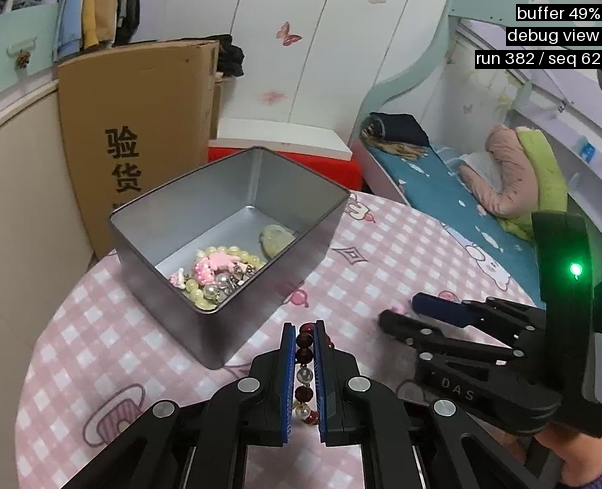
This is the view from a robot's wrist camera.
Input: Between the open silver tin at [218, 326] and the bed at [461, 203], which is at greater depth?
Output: bed
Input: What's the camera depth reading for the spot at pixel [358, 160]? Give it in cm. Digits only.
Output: 144.0
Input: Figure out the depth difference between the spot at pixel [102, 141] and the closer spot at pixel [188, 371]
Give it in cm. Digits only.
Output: 44.9
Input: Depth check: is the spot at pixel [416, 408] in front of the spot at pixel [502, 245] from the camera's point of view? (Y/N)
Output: Y.
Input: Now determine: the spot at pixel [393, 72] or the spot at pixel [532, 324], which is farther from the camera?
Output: spot at pixel [393, 72]
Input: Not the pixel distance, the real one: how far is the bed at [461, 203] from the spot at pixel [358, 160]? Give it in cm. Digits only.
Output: 59.7
